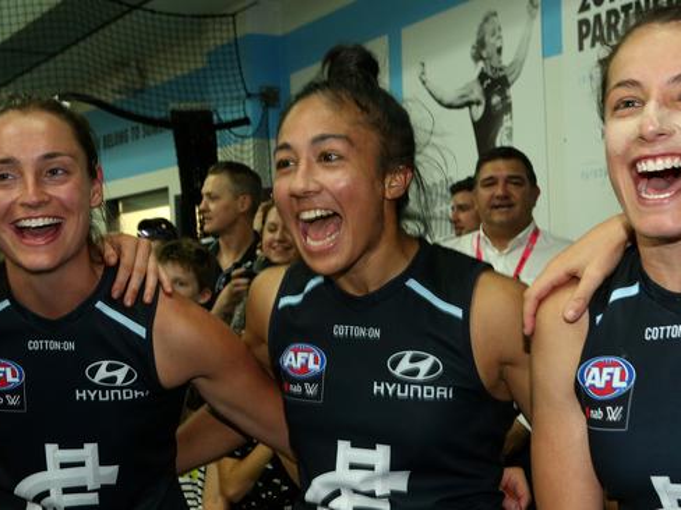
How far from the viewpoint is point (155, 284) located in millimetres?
2447

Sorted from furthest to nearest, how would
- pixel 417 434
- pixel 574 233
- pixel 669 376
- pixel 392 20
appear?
pixel 392 20 → pixel 574 233 → pixel 417 434 → pixel 669 376

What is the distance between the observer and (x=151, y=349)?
2.37 m

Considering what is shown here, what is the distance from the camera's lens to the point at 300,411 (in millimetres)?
2290

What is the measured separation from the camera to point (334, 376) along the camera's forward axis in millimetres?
2239

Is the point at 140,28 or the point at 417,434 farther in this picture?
the point at 140,28

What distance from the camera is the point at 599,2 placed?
5.79 m

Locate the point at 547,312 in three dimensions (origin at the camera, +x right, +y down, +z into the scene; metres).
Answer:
(0.42, 0.12, 1.89)

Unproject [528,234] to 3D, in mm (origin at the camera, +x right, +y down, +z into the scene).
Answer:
(1026, -111, 5061)

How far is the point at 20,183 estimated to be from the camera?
92.8 inches

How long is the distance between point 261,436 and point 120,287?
546 mm

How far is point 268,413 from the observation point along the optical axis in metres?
2.48

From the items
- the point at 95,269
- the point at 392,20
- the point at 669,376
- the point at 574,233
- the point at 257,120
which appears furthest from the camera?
the point at 257,120

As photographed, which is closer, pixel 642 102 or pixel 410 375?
pixel 642 102

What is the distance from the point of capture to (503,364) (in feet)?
7.08

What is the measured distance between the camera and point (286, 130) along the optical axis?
2330mm

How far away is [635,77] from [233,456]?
2295 mm

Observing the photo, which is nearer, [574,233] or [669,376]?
[669,376]

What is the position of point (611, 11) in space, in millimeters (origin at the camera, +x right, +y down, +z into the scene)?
(1663, -1492, 5659)

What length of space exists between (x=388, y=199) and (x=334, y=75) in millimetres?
409

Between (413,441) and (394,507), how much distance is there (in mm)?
156

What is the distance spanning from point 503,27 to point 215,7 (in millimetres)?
4228

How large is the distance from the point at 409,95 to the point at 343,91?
542 cm
